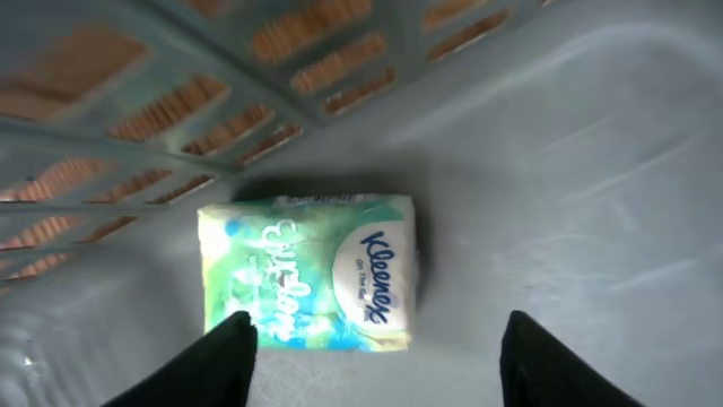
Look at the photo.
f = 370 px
Q: In the real world, how wide is the pale green printed packet?
A: about 48 millimetres
Q: Could you tell me how long the pale green printed packet is in the real world?
A: about 70 millimetres
Q: Range to the pale green printed packet?
A: about 115 millimetres
